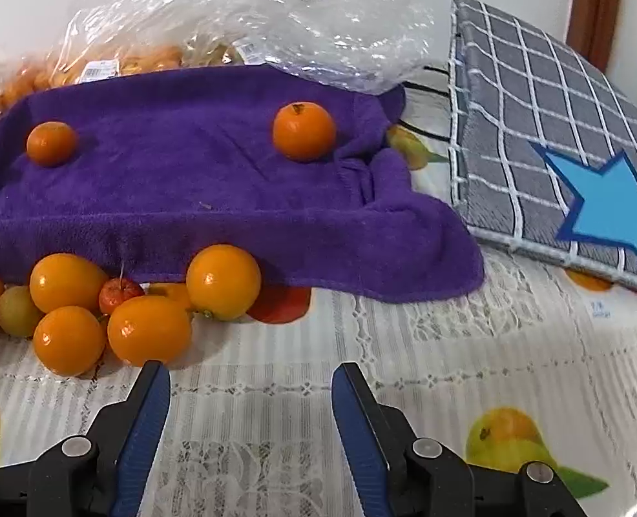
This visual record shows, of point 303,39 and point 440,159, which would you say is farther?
point 303,39

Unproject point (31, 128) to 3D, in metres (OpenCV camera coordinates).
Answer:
(-0.267, -0.130, 0.293)

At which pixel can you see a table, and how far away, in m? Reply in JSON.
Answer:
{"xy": [533, 366], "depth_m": 0.171}

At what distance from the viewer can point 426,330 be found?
0.607 ft

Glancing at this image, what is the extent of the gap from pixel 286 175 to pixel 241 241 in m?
0.087

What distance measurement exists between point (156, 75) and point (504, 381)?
0.351 metres

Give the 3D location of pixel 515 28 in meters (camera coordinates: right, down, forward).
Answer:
(0.225, -0.245, 0.340)

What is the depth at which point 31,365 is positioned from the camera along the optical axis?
0.153 meters

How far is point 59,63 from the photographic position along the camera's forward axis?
0.363 meters

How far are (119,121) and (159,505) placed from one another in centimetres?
31.2

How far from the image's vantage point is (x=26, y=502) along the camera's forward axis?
0.168 feet

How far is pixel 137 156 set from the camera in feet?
0.886

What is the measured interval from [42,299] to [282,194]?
0.479 ft

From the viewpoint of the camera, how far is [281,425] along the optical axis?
14.9 centimetres

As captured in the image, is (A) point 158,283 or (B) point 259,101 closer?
(A) point 158,283

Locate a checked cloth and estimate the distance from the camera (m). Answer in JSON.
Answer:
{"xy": [559, 115], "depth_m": 0.295}

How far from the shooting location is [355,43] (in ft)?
1.034

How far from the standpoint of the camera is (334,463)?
5.47 inches

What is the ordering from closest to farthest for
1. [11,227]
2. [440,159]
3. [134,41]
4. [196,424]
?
[196,424] < [11,227] < [440,159] < [134,41]
